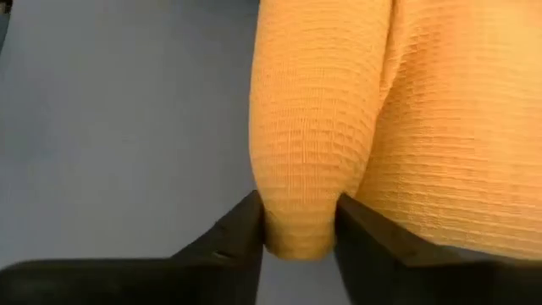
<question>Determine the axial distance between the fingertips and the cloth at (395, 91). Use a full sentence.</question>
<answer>Only counting the approach direction, the cloth at (395, 91) is forward of the fingertip plane by 16 mm.</answer>
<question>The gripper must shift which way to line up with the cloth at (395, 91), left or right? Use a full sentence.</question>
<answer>From the hand's current position, the cloth at (395, 91) is to the right.</answer>
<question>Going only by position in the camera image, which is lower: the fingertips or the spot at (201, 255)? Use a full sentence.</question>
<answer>In the camera image, the spot at (201, 255) appears lower than the fingertips.</answer>
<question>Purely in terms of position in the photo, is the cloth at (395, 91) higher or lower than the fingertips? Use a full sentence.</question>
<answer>The cloth at (395, 91) is higher in the photo.</answer>
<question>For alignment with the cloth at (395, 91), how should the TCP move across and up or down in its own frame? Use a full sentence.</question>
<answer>The in-plane displacement from the gripper axis to the cloth at (395, 91) amounts to 39 mm right and 41 mm up.</answer>
